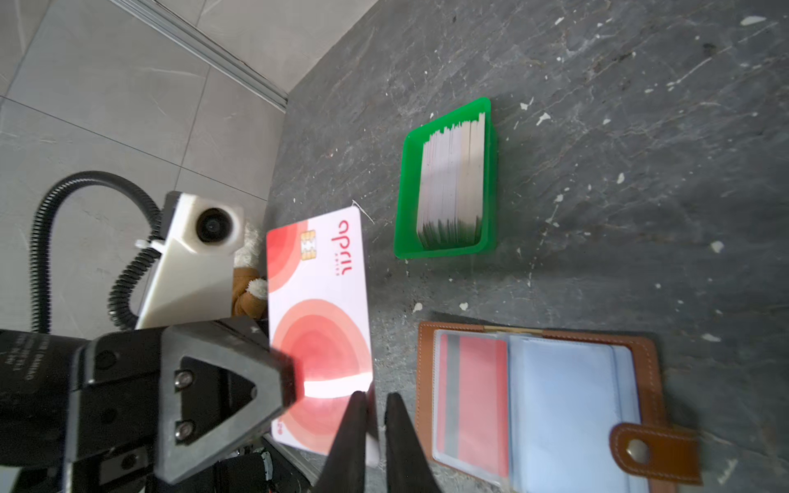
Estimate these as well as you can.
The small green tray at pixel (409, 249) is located 19.0 centimetres from the end effector's fingertips.
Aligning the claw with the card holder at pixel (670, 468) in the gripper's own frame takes 14.1 centimetres right and 5.9 centimetres down.
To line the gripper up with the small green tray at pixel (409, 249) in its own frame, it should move 3.4 centimetres right and 3.8 centimetres down.
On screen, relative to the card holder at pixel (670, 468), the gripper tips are higher.
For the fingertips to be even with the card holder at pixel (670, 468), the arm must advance 1.0 centimetres.
